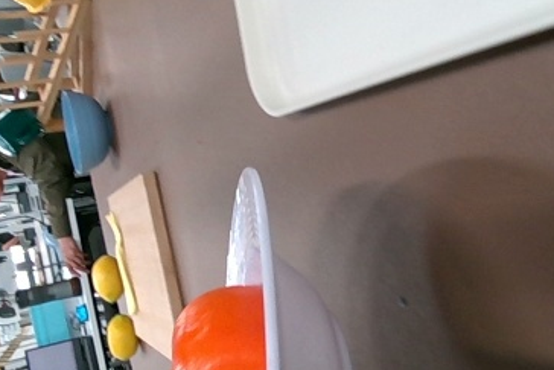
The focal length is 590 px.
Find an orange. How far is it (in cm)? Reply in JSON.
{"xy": [218, 331], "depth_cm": 20.3}
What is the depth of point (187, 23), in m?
0.501
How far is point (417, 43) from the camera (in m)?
0.238
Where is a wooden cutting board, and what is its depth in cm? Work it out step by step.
Pixel: (137, 201)
Edges: (130, 182), (167, 356)
Size in pixels = √((167 − 130)² + (356 − 182)²) = 178 px
True size ≈ 23.7 cm
Distance = focal length × true size ÷ size in pixels = 590 × 23.7 ÷ 178 = 78.6 cm
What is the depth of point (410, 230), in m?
0.269
